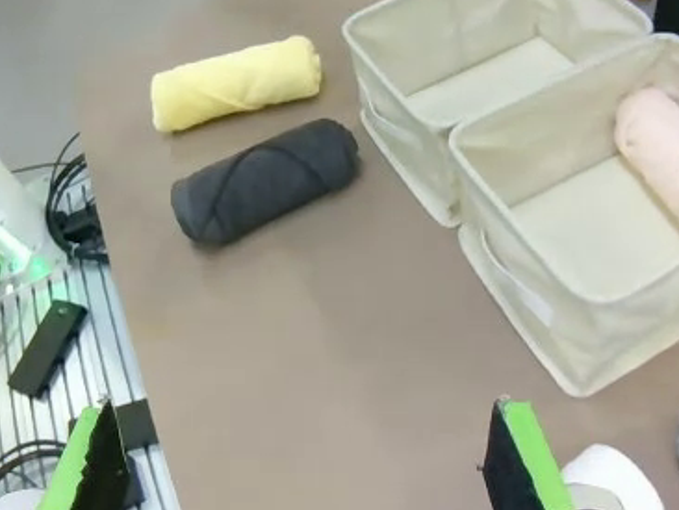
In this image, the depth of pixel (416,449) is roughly 0.563 meters.
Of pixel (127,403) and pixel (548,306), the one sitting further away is pixel (127,403).
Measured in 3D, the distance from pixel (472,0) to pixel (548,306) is 0.417 meters.
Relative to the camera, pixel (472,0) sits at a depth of 0.753 meters.
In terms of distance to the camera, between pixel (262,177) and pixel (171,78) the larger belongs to pixel (171,78).
